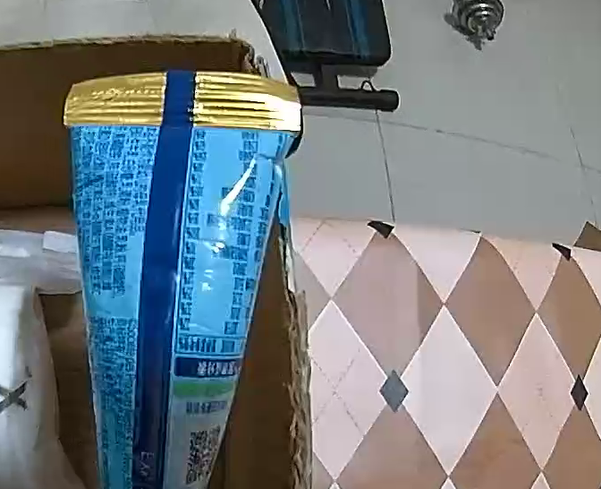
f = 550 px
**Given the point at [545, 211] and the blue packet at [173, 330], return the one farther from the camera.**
the point at [545, 211]

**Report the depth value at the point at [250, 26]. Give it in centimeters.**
about 66.3 cm

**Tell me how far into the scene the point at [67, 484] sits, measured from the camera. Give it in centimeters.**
about 16.0 cm

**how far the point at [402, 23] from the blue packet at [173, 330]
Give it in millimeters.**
about 1379 mm

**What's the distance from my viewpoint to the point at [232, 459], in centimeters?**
about 18.3 cm

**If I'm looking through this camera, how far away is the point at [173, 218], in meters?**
about 0.071 m

